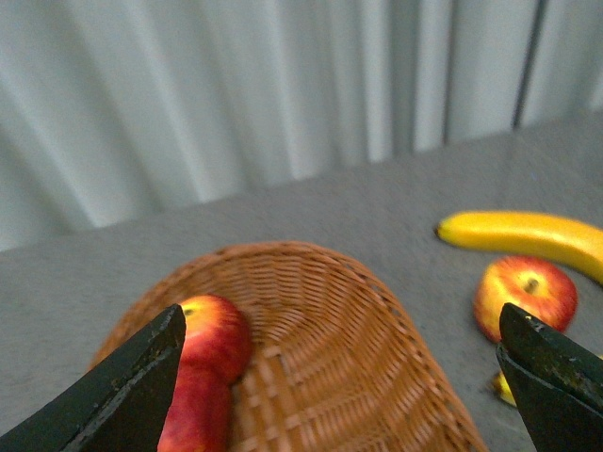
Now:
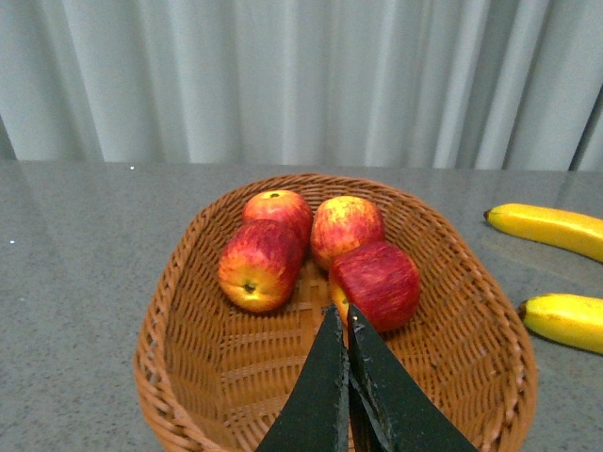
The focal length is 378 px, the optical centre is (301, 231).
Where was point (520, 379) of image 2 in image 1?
out of view
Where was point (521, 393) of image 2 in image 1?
out of view
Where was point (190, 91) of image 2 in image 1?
[63, 151]
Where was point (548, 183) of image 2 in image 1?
[494, 152]
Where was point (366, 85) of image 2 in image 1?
[270, 90]
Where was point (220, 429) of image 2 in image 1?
out of view
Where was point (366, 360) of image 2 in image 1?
on the gripper
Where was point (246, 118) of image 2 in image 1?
[143, 158]
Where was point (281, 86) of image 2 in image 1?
[170, 118]
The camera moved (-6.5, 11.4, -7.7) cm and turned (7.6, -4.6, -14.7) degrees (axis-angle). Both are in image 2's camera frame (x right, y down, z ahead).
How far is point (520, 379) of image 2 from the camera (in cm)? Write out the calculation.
In image 1: out of view, so can't triangulate
Depth ≈ 19.9 cm
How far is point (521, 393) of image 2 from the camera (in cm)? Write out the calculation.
In image 1: out of view, so can't triangulate
Depth ≈ 19.6 cm
